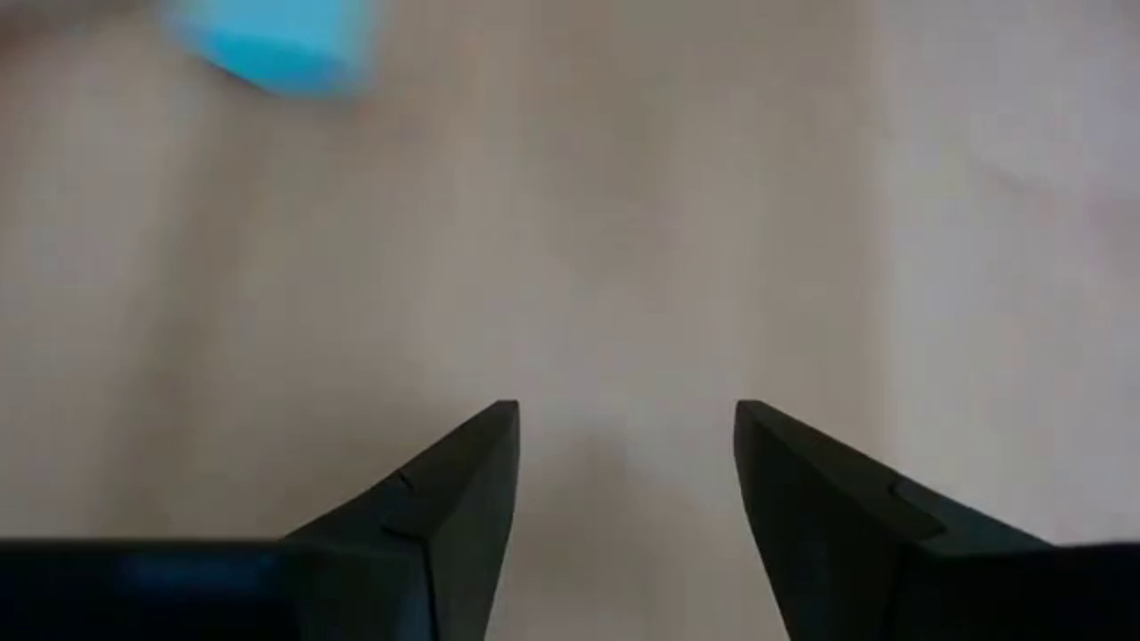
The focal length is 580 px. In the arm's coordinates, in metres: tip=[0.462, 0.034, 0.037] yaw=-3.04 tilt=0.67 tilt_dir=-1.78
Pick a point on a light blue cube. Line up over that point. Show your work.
Light blue cube: at (291, 45)
Where the gripper would land: (578, 438)
Gap right in the picture ≈ -0.075 m
Gap up in the picture ≈ 0.087 m
Picture right, in the arm's axes = (cos(yaw), sin(yaw)) = (cos(-3.04), sin(-3.04)) = (-0.995, -0.101)
Picture up, in the arm's axes = (-sin(yaw), cos(yaw)) = (0.101, -0.995)
Move = gap right × picture right + gap up × picture up = -0.075 × (-0.995, -0.101) + 0.087 × (0.101, -0.995) = (0.083, -0.079) m
Target = tip + move = (0.462, 0.034) + (0.083, -0.079) = (0.545, -0.045) m
Distance to move = √(0.083² + (-0.079)²) = 0.115 m
Lined up before moving (within 0.02 m)? 0.115 ≥ 0.02, so no
